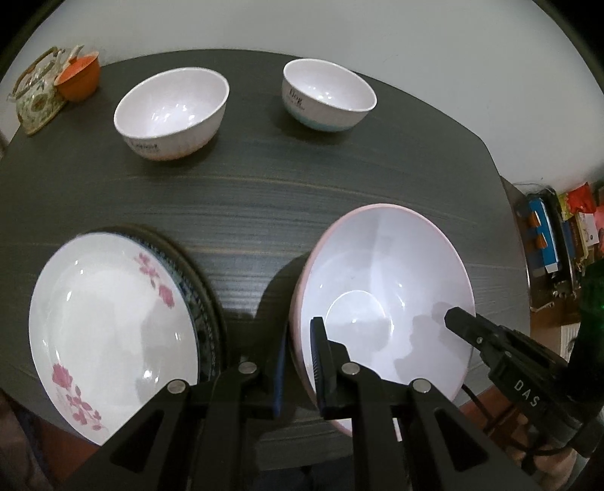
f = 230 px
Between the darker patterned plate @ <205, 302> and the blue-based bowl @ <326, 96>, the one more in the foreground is the darker patterned plate.
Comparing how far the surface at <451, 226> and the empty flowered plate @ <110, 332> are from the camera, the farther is the surface at <451, 226>.
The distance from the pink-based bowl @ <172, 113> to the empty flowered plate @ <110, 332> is 0.225 m.
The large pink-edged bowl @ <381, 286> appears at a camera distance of 0.194 m.
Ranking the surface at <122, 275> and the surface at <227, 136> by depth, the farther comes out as the surface at <227, 136>.
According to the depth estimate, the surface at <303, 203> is 0.220 m from the camera.
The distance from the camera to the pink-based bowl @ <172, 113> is 0.188 m.
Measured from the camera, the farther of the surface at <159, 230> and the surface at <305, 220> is the surface at <305, 220>.
